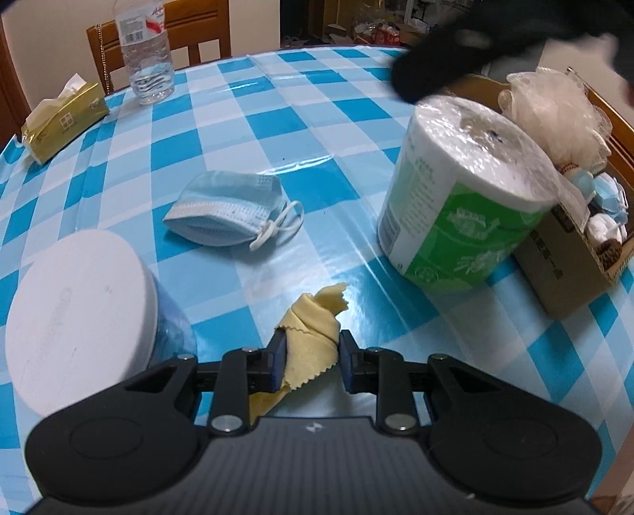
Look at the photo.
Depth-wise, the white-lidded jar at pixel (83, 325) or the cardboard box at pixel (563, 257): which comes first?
Looking at the white-lidded jar at pixel (83, 325) and the cardboard box at pixel (563, 257), what sits nearer the lens is the white-lidded jar.
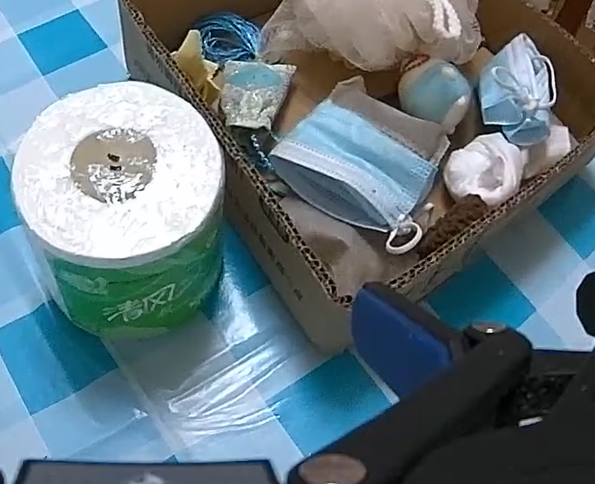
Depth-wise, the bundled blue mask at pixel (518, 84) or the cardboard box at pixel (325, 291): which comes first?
Looking at the bundled blue mask at pixel (518, 84) and the cardboard box at pixel (325, 291), what sits nearer the lens is the cardboard box.
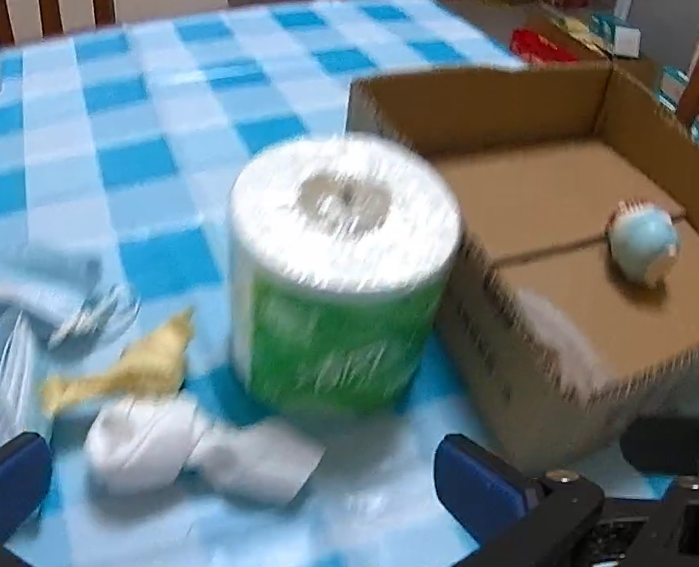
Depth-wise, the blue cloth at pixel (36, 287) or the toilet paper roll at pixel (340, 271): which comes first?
Looking at the blue cloth at pixel (36, 287) and the toilet paper roll at pixel (340, 271), what sits nearer the lens is the toilet paper roll.
